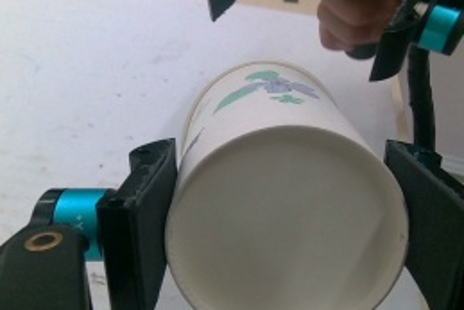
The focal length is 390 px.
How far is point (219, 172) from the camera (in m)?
0.080
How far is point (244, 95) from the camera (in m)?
0.103
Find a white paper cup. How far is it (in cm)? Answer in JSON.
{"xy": [285, 223], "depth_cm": 8.4}
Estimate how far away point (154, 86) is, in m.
0.324
